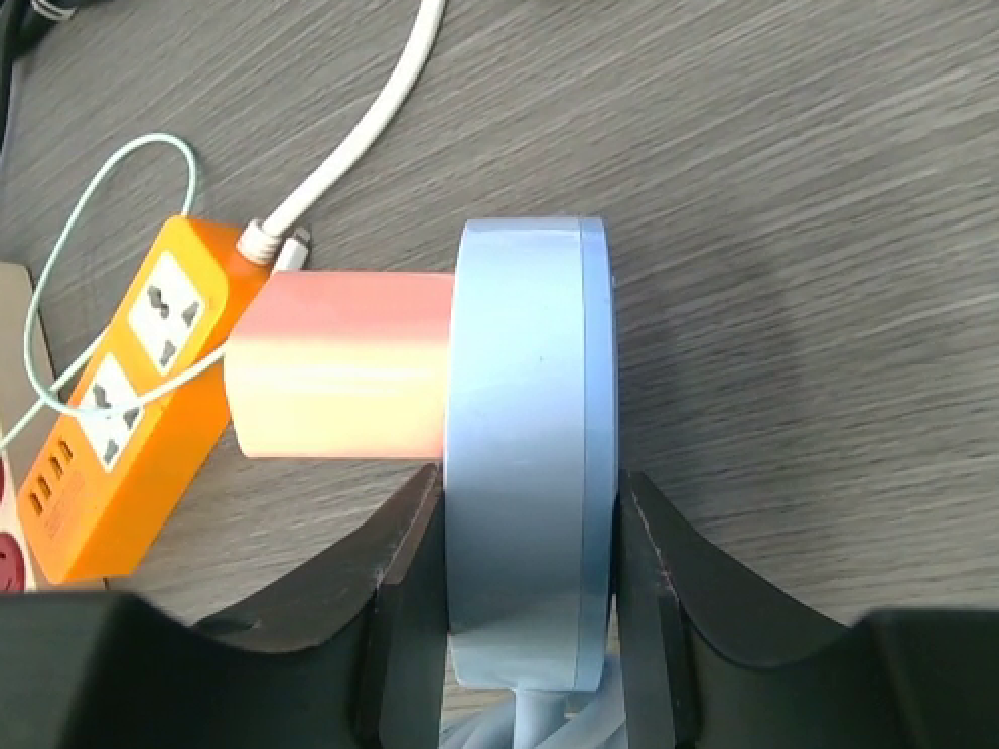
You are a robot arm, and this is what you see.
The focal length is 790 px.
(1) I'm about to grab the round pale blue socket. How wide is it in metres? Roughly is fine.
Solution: 0.03 metres
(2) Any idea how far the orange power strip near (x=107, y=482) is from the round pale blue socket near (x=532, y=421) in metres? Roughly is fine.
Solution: 0.24 metres
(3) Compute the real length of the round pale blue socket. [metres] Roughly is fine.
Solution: 0.09 metres
